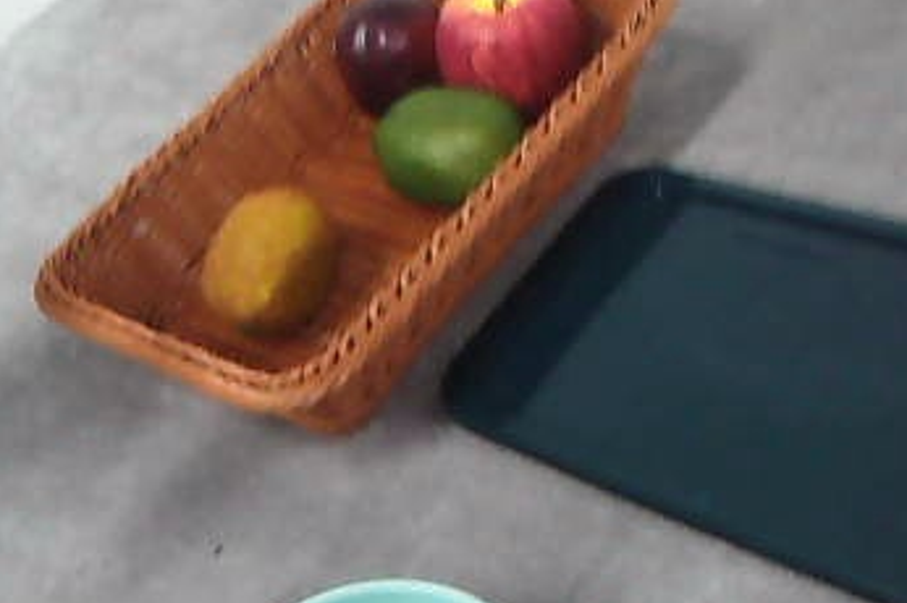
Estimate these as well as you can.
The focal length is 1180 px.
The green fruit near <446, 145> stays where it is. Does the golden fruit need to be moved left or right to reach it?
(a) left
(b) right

b

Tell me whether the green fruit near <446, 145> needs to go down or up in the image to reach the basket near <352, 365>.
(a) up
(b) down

b

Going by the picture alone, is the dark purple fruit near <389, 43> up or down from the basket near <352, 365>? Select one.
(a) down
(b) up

b

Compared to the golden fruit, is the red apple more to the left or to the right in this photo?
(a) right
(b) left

a

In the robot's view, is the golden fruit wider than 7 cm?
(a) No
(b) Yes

a

